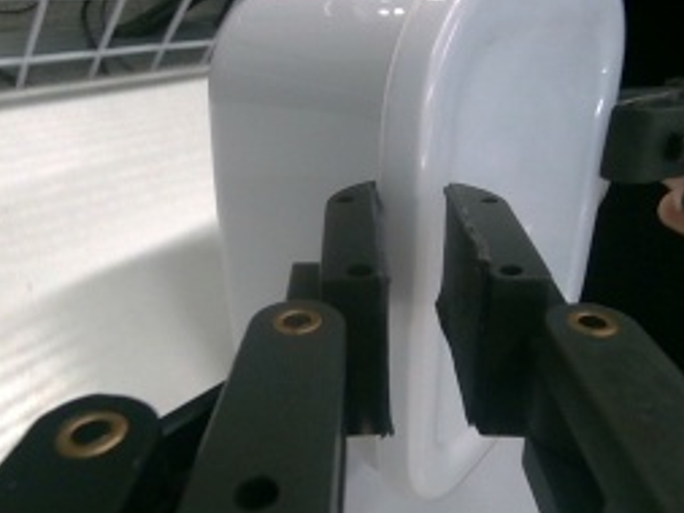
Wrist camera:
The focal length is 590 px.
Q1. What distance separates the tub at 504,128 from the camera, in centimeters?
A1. 16.8 cm

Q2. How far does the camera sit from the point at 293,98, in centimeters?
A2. 14.7 cm

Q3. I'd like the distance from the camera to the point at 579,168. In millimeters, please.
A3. 204 mm

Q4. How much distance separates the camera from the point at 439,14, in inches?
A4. 4.5 in

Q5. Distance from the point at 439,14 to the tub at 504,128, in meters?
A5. 0.062 m

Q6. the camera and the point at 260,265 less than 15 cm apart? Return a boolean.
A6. false

